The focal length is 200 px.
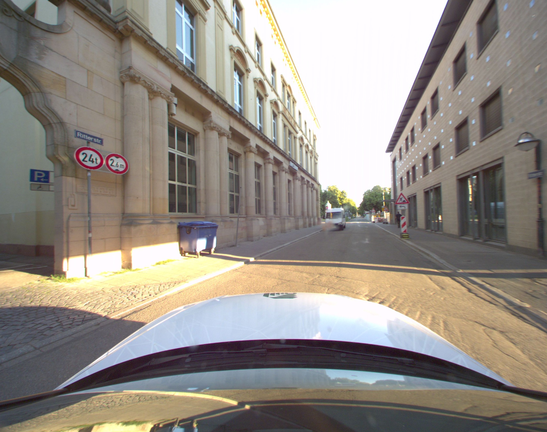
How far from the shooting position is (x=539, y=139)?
6007mm

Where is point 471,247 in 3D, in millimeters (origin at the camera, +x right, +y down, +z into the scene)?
(7930, 1310, 8369)

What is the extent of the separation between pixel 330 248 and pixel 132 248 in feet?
25.6

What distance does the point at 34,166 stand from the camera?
8067 millimetres

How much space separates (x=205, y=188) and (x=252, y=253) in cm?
377

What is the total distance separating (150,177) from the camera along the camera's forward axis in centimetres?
681

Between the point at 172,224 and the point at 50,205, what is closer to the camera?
the point at 172,224

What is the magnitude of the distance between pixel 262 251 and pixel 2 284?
7.33 meters

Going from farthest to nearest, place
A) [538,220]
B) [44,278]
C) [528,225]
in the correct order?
[528,225]
[538,220]
[44,278]

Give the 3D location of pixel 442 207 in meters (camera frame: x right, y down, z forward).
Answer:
(10.61, -0.48, 13.15)

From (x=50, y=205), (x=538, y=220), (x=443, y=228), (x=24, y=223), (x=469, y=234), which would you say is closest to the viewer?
(x=538, y=220)

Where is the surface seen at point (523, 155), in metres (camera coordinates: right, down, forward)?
(7.96, -1.88, 6.62)

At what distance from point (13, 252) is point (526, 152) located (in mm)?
19747

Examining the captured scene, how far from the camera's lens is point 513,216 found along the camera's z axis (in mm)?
7140

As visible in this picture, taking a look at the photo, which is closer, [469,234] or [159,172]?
[159,172]

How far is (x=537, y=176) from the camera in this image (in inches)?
233

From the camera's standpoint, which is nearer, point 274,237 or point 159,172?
point 159,172

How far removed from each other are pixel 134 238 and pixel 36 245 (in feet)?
18.0

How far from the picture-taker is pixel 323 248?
32.8ft

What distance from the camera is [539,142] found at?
19.7 feet

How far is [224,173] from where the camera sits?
10381 mm

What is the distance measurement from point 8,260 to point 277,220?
1442 centimetres

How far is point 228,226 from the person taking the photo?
10.4m
